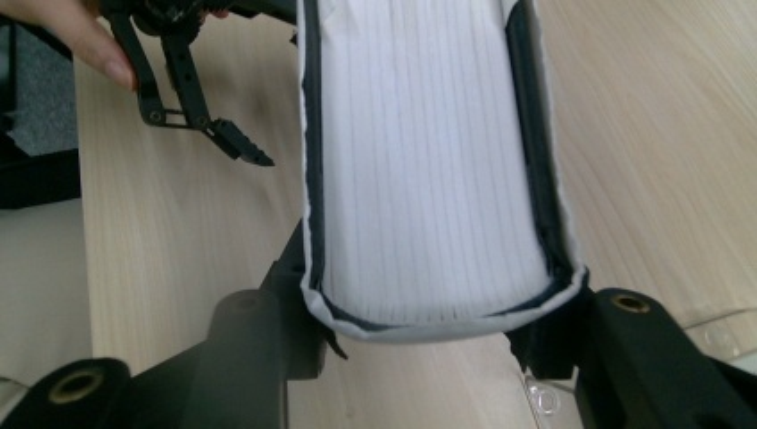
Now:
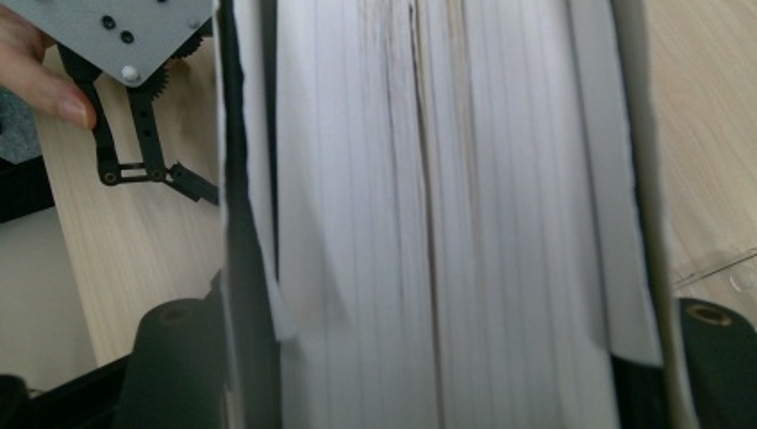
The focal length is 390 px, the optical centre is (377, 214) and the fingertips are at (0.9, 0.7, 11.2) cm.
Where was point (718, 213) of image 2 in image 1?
[695, 274]
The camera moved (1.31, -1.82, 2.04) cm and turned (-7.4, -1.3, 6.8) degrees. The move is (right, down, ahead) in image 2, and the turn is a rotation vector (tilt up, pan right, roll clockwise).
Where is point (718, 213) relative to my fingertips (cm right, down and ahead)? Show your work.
Same point in image 1: (695, 274)
Lens distortion: small
Without the rotation = (695, 274) rotated by (7.4, 1.3, -6.8) degrees = (710, 185)
Disparity in y = 185 - 213 = -28 px
Pixels from centre = 185 - 214 = -29 px
Depth = (focal length × move down - pixels from centre × move ahead) / disparity = (390 × (-1.82) - (-29) × 2.04) / (-28) = (-709.8 - (-59.16)) / (-28) = -650.64 / (-28) = 23.2 cm
Right of the camera ≈ 20.5 cm
Down from the camera ≈ 0.0 cm
Offset = (right, down, depth) - fingertips = (20.5, 0.0, 23.2) - (0.9, 0.7, 11.2) = (19.6, -0.7, 12.0) cm
Between the fingers? no
